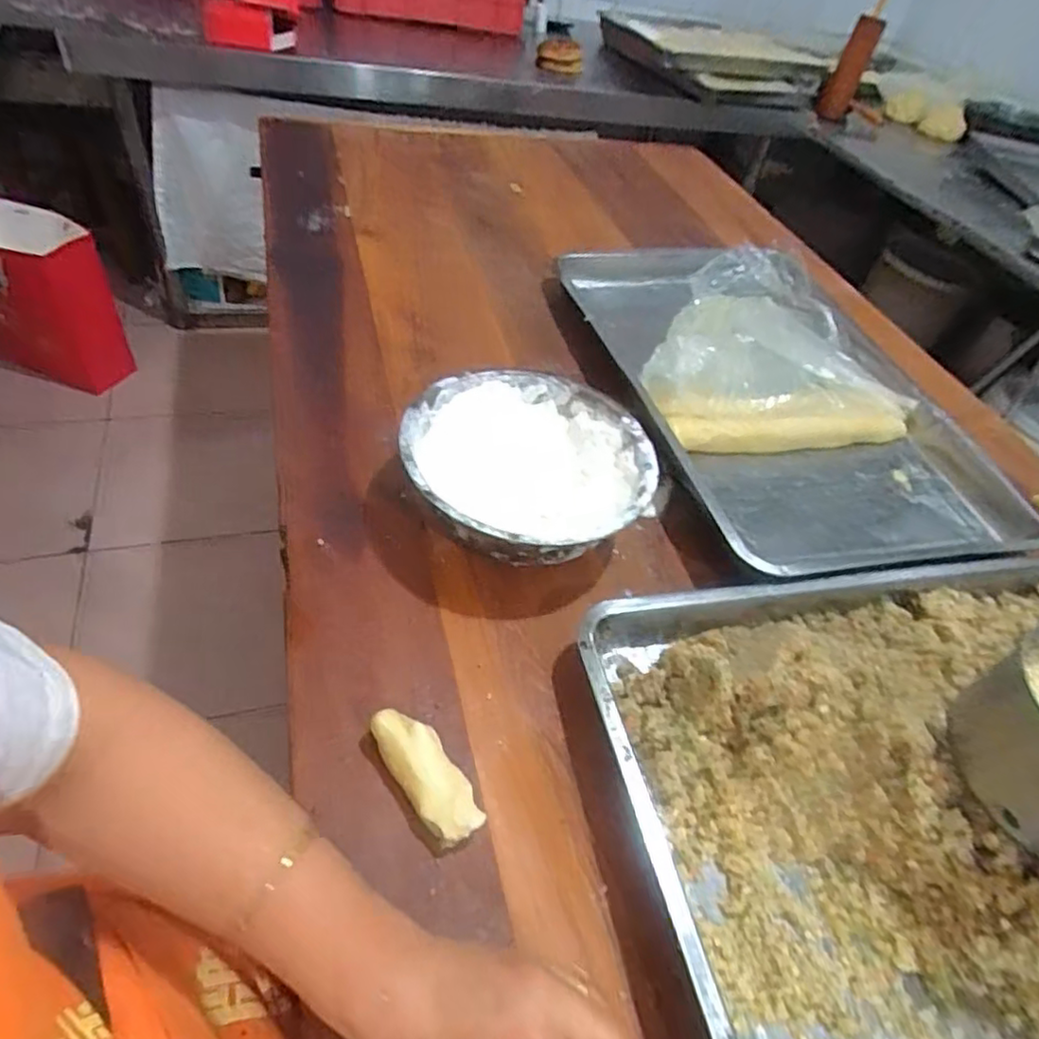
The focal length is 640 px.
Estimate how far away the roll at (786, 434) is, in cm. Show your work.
Edge pixels: (674, 435), (906, 432)
True size ≈ 26.9 cm
Size in the image = sqrt((906 - 674)^2 + (435 - 432)^2) = 232 px
Depth = focal length * true size / size in the image = 640 * 26.9 / 232 = 74.2 cm
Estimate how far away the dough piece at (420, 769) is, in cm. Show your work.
Edge pixels: (382, 709), (469, 838)
True size ≈ 10.4 cm
Size in the image = sqrt((469 - 382)^2 + (838 - 709)^2) = 156 px
Depth = focal length * true size / size in the image = 640 * 10.4 / 156 = 42.7 cm
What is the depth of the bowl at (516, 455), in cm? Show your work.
Edge pixels: (402, 467), (660, 467)
True size ≈ 23.7 cm
Size in the image = 660 - 402 = 258 px
Depth = focal length * true size / size in the image = 640 * 23.7 / 258 = 58.8 cm
